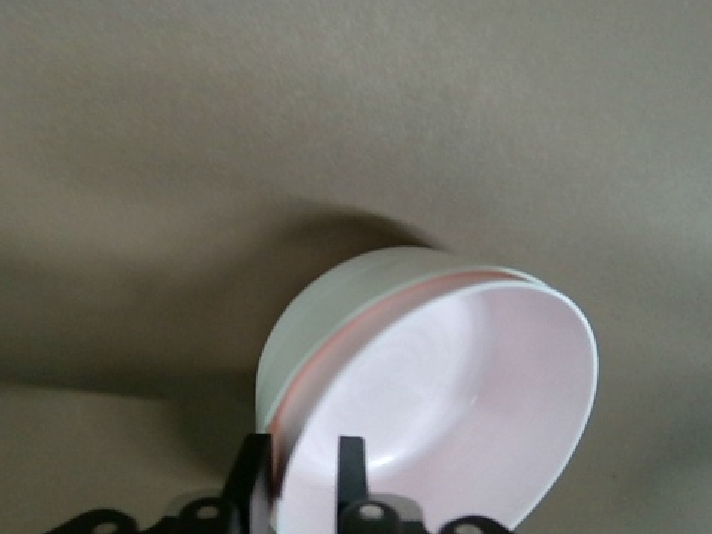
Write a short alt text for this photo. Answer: Black gripper fingers at the rim of two nested, tilted bowls.
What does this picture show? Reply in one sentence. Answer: A pale pink bowl is nested inside a pale greenish-white one on a plain brownish-grey surface, with black gripper fingers at the bottom edge.
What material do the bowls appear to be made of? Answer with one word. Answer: Plastic
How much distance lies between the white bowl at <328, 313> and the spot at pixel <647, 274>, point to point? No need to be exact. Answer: 17 cm
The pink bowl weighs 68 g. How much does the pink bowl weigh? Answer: 68 g
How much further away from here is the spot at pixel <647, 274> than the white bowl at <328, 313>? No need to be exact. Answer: 9 cm
